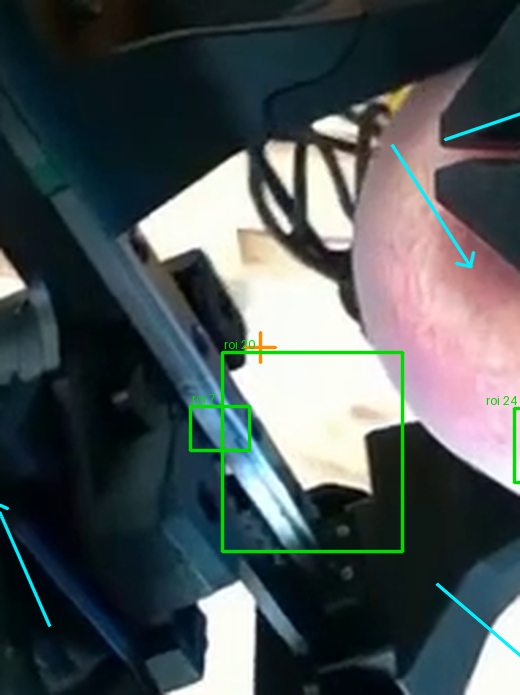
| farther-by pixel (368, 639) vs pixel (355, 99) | 43 millimetres |
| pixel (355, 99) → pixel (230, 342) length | 54 millimetres |
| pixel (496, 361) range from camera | 110 millimetres |
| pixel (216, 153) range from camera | 120 millimetres |
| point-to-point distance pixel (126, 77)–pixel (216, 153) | 16 millimetres |
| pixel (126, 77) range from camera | 112 millimetres |
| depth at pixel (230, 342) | 160 millimetres |
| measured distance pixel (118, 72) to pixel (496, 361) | 61 millimetres |
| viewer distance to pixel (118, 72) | 112 millimetres |
